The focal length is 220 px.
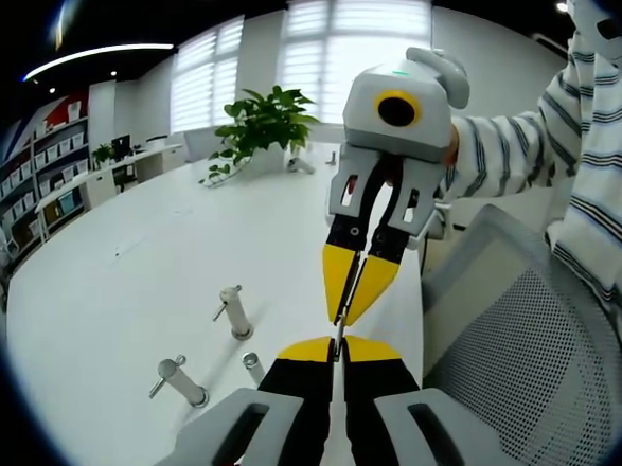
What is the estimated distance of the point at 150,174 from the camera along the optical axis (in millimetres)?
2578

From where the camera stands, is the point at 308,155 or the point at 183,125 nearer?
the point at 308,155

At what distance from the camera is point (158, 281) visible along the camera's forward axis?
30.3 centimetres

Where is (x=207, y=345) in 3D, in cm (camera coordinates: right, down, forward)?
(-12.4, 12.9, 21.7)

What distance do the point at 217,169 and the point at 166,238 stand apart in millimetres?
361

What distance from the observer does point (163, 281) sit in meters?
0.305

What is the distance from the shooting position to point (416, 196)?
14.3cm

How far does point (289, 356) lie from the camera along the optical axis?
0.284 ft

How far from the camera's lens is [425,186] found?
5.50 inches

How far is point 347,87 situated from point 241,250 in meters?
2.298

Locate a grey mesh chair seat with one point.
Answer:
(510, 340)

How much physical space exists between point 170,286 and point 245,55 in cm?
310.9

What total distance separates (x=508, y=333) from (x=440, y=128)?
0.207 metres

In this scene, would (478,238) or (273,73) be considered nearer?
(478,238)

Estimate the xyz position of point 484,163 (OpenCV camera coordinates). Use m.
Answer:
(0.186, -0.079, 0.182)

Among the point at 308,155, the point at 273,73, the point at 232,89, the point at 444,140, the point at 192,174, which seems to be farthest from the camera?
the point at 232,89

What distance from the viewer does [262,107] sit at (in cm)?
77.0

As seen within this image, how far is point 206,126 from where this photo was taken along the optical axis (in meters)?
2.892
